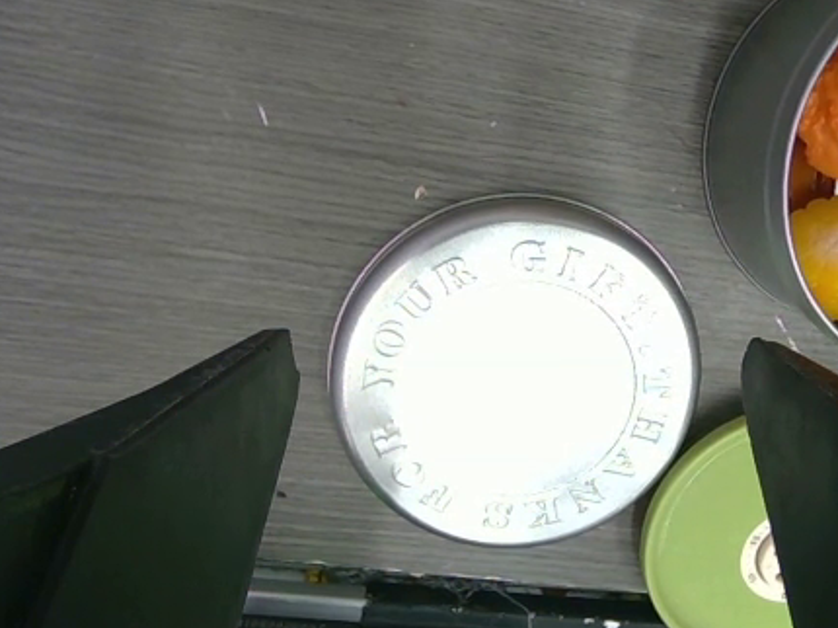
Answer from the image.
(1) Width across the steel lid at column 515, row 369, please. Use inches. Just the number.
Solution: 5.1
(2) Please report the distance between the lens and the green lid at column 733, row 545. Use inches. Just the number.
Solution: 11.8
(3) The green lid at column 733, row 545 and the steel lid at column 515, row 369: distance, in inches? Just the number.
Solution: 4.7
